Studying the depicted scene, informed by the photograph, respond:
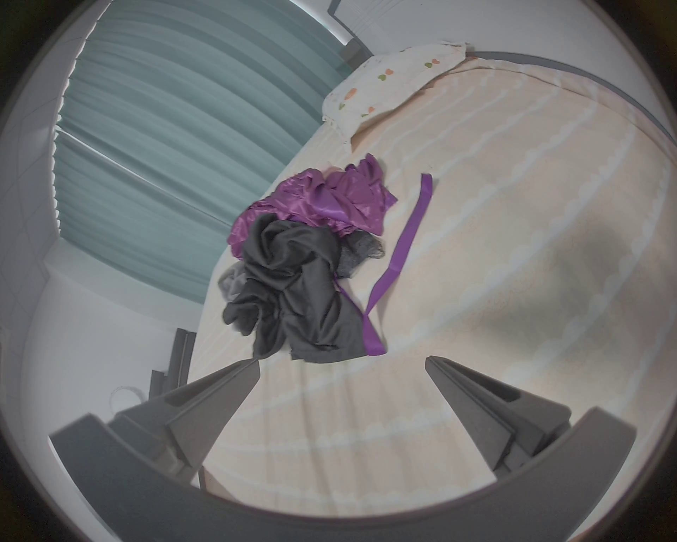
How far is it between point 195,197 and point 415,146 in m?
1.74

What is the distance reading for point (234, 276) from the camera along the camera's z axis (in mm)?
366

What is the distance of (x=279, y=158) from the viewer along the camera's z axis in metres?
1.21

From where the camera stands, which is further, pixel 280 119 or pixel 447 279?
pixel 280 119

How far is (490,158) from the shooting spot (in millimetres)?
163

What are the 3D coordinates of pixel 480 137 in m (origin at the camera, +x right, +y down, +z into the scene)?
(0.202, -0.190, 0.179)

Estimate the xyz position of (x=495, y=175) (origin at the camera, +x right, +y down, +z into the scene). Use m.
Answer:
(0.183, -0.112, 0.155)

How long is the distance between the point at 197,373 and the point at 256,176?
1403 millimetres

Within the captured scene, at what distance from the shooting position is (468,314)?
0.14 meters

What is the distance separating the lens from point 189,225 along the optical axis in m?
1.43

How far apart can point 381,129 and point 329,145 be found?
10.38 inches

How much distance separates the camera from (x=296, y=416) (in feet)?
0.72

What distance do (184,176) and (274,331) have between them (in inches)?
64.51

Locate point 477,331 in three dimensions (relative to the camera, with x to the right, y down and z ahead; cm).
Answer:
(11.8, 5.1, 12.7)

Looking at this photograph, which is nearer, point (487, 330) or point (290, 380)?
point (487, 330)

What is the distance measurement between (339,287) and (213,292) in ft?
3.82

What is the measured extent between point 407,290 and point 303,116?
4.608 ft

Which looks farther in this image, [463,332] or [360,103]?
[360,103]

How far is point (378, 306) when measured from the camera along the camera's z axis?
210 mm

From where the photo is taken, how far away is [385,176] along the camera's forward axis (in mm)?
291

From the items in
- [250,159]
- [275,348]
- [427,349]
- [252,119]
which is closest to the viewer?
[427,349]

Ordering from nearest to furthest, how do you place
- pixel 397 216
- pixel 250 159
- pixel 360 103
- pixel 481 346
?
pixel 481 346 < pixel 397 216 < pixel 360 103 < pixel 250 159

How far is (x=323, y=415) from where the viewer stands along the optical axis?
7.64 inches
